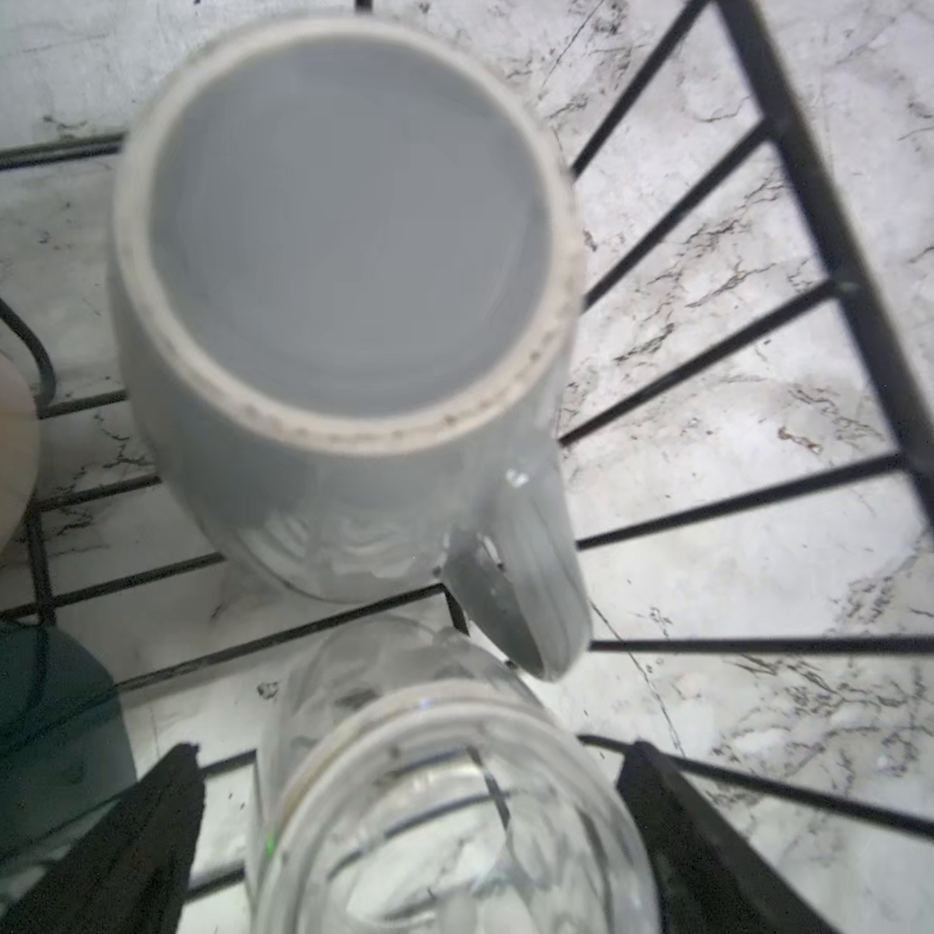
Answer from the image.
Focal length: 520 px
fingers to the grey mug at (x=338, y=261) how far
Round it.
8 cm
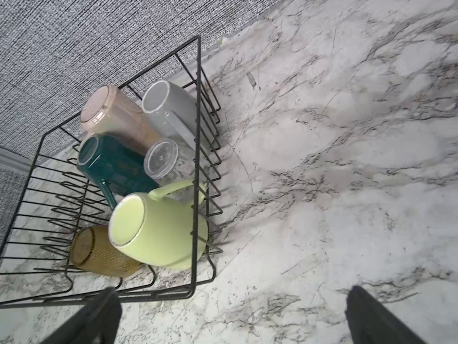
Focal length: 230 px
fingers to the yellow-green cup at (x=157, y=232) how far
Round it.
18 cm
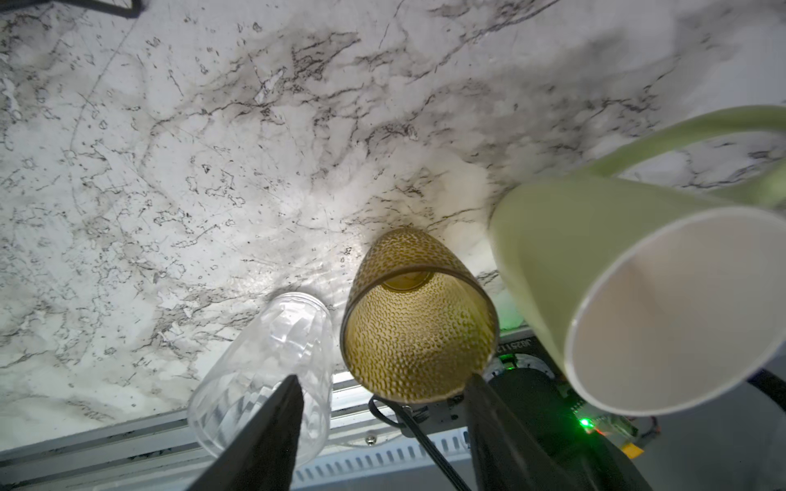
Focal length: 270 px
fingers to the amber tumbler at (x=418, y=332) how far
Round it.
8 cm
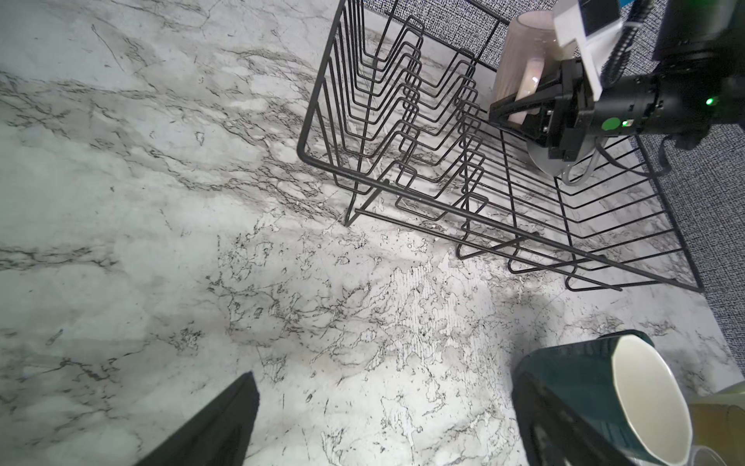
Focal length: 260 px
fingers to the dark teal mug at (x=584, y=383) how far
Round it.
22 cm
